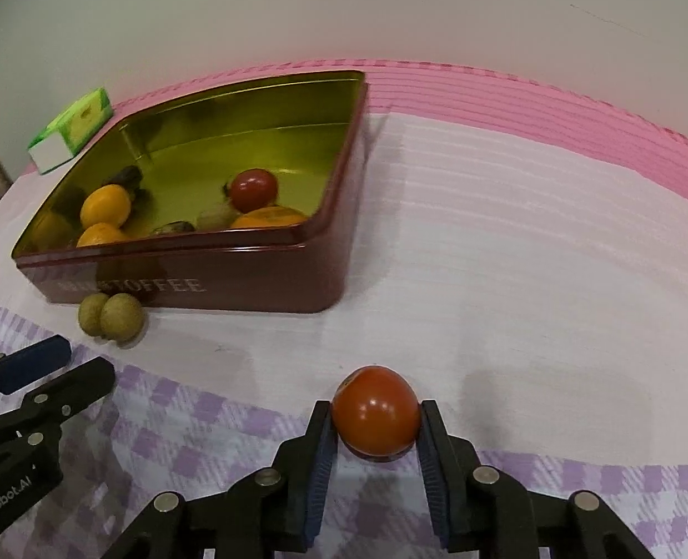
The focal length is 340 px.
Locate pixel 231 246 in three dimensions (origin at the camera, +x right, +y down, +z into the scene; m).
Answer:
(-0.042, -0.013, 0.125)

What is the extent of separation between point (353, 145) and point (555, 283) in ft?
0.40

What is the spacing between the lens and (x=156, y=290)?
6.06 inches

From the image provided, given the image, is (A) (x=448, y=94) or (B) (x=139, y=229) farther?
(A) (x=448, y=94)

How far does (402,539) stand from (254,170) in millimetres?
192

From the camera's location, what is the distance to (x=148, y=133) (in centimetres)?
26.9

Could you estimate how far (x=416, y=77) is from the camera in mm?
321

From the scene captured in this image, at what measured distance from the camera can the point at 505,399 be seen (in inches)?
4.74

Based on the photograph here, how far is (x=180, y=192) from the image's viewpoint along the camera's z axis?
233mm

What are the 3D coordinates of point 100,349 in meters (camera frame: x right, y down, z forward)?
(-0.139, 0.033, 0.157)

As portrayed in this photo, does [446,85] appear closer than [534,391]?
No

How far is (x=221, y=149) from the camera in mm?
260

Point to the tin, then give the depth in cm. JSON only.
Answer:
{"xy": [244, 275], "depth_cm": 13.7}

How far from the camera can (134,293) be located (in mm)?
158

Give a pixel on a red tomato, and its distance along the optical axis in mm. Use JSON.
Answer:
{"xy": [376, 417], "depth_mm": 99}

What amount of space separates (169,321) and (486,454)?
6.29 inches

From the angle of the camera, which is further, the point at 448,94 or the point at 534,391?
the point at 448,94

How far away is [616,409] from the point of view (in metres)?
0.11

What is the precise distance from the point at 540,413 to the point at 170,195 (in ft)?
0.89
